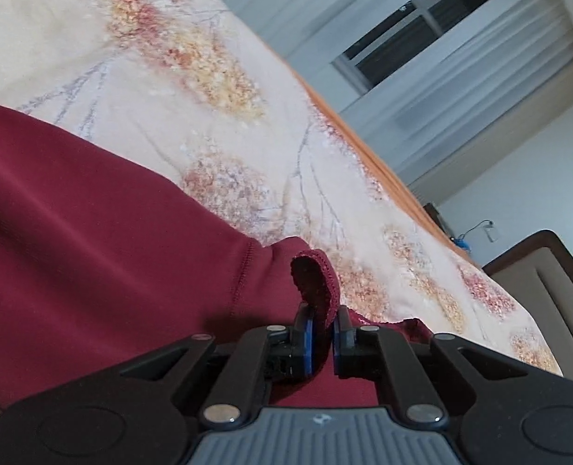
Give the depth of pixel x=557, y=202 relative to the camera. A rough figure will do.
~1.9m.
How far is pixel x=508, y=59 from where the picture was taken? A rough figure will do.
~2.0m.
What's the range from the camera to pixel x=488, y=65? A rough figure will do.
~2.1m.
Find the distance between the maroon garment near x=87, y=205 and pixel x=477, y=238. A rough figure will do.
~2.6m.
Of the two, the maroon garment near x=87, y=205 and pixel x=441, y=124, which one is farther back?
Pixel x=441, y=124.
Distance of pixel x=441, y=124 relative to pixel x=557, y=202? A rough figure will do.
~1.1m.
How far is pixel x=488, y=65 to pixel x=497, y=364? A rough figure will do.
~2.8m.
